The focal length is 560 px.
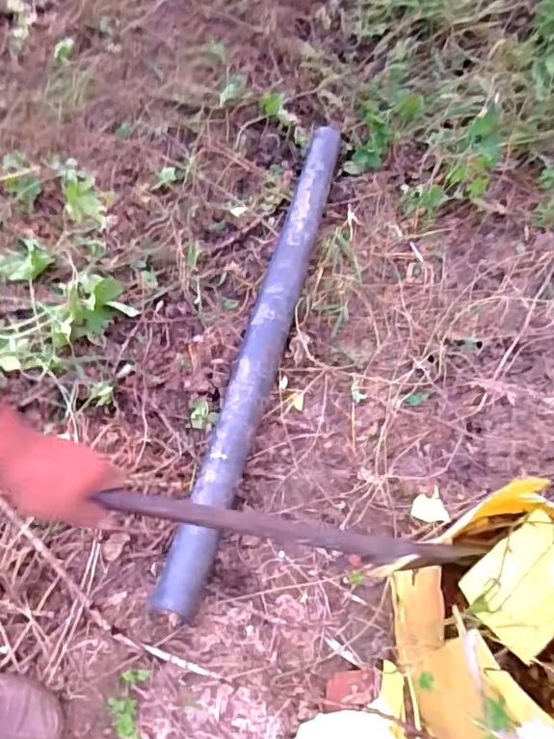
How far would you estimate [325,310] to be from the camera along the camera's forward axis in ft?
4.504

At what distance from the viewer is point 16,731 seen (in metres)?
0.799

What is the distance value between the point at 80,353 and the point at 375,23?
1382mm

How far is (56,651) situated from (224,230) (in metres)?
1.019

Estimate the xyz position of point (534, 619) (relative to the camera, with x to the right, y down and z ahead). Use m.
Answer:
(0.323, 0.317, 0.711)

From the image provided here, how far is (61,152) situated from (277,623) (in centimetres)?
131.7

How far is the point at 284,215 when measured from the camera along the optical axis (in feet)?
4.830

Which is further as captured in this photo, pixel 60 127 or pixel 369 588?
pixel 60 127

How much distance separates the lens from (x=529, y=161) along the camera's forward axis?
155.3 cm

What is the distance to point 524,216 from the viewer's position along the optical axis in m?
1.475

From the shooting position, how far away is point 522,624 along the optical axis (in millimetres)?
709

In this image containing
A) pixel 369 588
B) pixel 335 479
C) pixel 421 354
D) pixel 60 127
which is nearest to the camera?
pixel 369 588

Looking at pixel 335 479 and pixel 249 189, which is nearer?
pixel 335 479

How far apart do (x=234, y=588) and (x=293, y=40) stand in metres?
1.492

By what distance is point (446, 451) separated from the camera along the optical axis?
113.8 cm

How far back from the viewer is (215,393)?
1.210m

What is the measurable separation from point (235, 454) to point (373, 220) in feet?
2.569

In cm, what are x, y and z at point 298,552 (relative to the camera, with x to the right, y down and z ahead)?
(3.8, 34.5, 103.4)

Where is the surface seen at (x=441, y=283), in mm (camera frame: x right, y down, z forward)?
(385, -198, 1375)

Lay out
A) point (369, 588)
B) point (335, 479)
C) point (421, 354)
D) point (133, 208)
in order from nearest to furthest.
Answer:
point (369, 588), point (335, 479), point (421, 354), point (133, 208)

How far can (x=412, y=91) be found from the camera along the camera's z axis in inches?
65.63

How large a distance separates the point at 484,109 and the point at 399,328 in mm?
615

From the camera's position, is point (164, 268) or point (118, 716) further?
point (164, 268)
